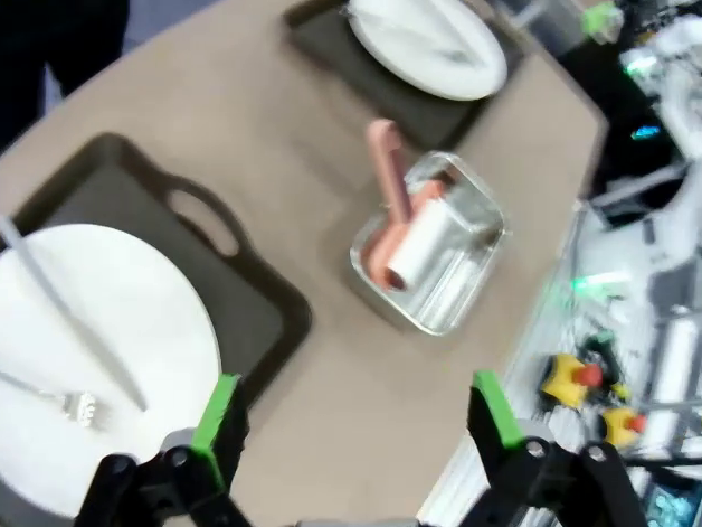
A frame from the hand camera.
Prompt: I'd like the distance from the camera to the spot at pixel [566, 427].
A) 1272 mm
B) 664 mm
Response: B

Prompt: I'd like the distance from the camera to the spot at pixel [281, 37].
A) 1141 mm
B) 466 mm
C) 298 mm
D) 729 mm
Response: B

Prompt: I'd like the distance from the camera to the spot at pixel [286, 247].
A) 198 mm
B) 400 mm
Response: B

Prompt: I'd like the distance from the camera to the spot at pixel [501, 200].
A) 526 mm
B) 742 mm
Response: A

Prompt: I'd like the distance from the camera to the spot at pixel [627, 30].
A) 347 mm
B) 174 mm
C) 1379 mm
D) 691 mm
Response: C

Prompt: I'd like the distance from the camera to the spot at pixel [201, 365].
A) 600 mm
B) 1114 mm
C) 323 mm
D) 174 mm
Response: C

